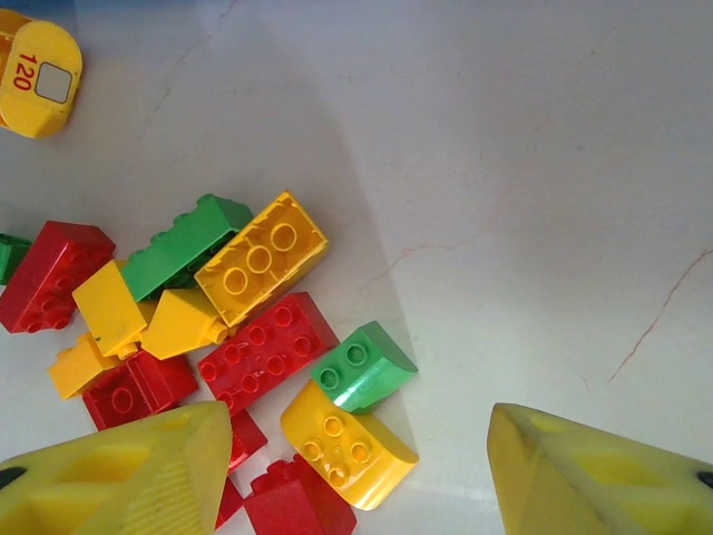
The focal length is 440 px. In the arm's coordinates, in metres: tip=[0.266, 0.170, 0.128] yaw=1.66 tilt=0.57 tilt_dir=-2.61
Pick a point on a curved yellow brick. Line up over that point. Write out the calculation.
Curved yellow brick: pixel (344, 441)
Where the gripper would land: (424, 349)
Gap right in the picture ≈ -0.033 m
Gap up in the picture ≈ -0.040 m
Picture right, in the arm's axes = (cos(yaw), sin(yaw)) = (cos(1.66), sin(1.66)) = (-0.089, 0.996)
Picture up, in the arm's axes = (-sin(yaw), cos(yaw)) = (-0.996, -0.089)
Move = gap right · picture right + gap up · picture up = -0.033 · (-0.089, 0.996) + (-0.040) · (-0.996, -0.089) = (0.043, -0.029) m
New position = tip + move = (0.266, 0.170) + (0.043, -0.029) = (0.309, 0.141) m
Length of the move = √(0.043² + (-0.029)²) = 0.052 m
Already lined up (within 0.02 m)? 0.052 ≥ 0.02, so no
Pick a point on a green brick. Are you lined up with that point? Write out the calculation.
Green brick: pixel (362, 366)
Where the gripper would land: (424, 349)
Gap right in the picture ≈ -0.022 m
Gap up in the picture ≈ -0.004 m
Picture right, in the arm's axes = (cos(yaw), sin(yaw)) = (cos(1.66), sin(1.66)) = (-0.089, 0.996)
Picture up, in the arm's axes = (-sin(yaw), cos(yaw)) = (-0.996, -0.089)
Move = gap right · picture right + gap up · picture up = -0.022 · (-0.089, 0.996) + (-0.004) · (-0.996, -0.089) = (0.006, -0.022) m
New position = tip + move = (0.266, 0.170) + (0.006, -0.022) = (0.272, 0.148) m
Length of the move = √(0.006² + (-0.022)²) = 0.023 m
Lined up (within 0.02 m)? 0.023 ≥ 0.02, so no
